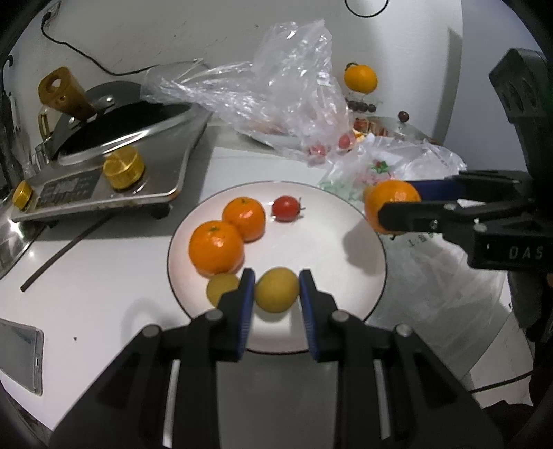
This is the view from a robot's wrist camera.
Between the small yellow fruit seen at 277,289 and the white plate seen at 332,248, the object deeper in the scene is the white plate.
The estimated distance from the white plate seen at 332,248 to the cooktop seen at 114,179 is 20.8 cm.
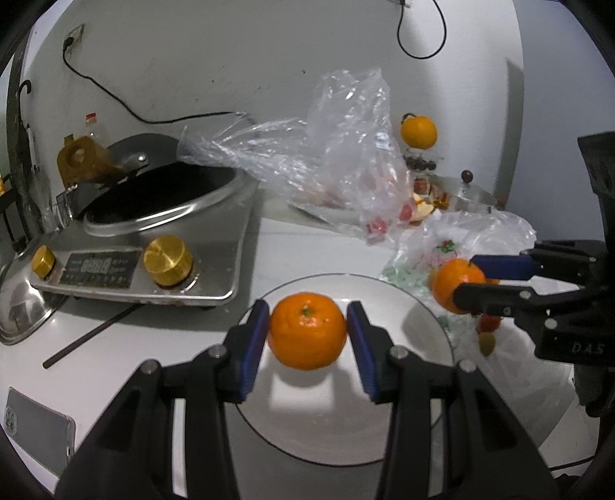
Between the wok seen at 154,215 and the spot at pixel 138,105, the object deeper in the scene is the spot at pixel 138,105.
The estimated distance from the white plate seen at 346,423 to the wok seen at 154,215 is 26.8 cm.
